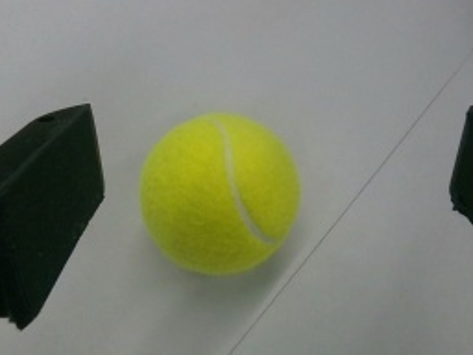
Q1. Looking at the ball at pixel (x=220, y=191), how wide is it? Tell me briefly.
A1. Edge to edge, the ball at pixel (x=220, y=191) spans 6.2 cm.

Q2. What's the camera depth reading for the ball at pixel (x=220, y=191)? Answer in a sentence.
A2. The distance from the camera to the ball at pixel (x=220, y=191) comes out to 14.2 cm.

